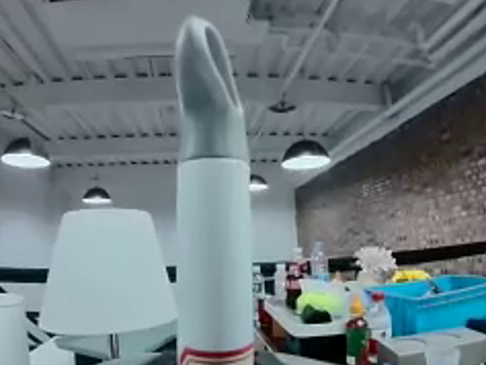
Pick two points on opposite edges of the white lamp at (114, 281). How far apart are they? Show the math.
Real size ≈ 17.2 cm
Opposite edges: (104, 333), (128, 210)
Apparent size = sqrt((128 - 104)^2 + (333 - 210)^2) = 125 px
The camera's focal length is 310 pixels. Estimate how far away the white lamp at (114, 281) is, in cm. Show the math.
Depth = focal length * real size / apparent size = 310 * 17.2 / 125 = 42.7 cm
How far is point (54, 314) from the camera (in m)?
0.38
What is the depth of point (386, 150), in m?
3.57
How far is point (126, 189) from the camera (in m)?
5.11
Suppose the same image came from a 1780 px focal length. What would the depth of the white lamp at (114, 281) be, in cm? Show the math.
Depth = focal length * real size / apparent size = 1780 * 17.2 / 125 = 244.9 cm
